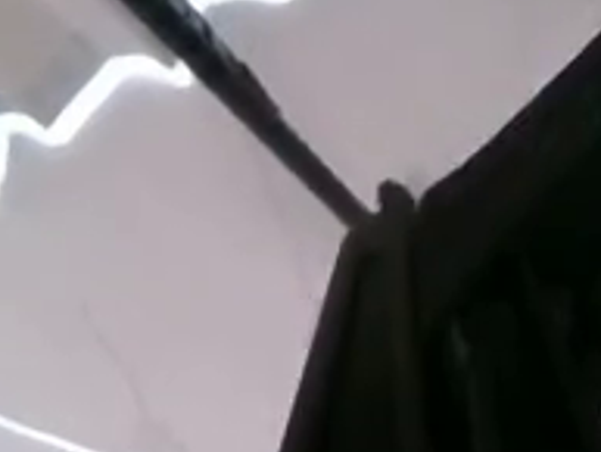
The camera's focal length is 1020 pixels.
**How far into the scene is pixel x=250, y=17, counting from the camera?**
~143.9 cm

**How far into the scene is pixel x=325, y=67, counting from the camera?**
~134.4 cm

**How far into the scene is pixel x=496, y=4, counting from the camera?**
~128.1 cm

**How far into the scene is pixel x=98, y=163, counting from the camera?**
~141.6 cm

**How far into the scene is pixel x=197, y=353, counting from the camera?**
~123.1 cm

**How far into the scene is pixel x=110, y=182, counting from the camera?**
~139.6 cm

